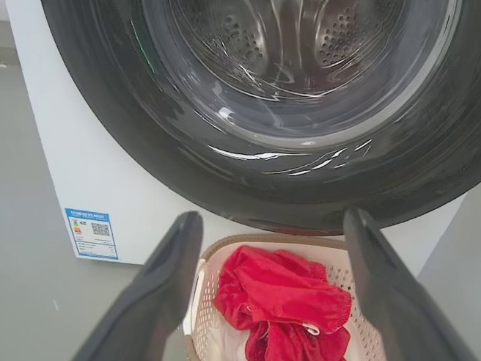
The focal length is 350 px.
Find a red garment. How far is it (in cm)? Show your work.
Location: (277, 296)
Endpoints: (225, 318), (348, 318)
Size in the image = 348 - 225 = 123 px
True size ≈ 16.8 cm
Depth = focal length · true size / size in the image = 350 · 16.8 / 123 = 47.8 cm
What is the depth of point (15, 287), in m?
0.560
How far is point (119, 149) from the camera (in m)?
0.466
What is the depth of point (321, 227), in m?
0.417
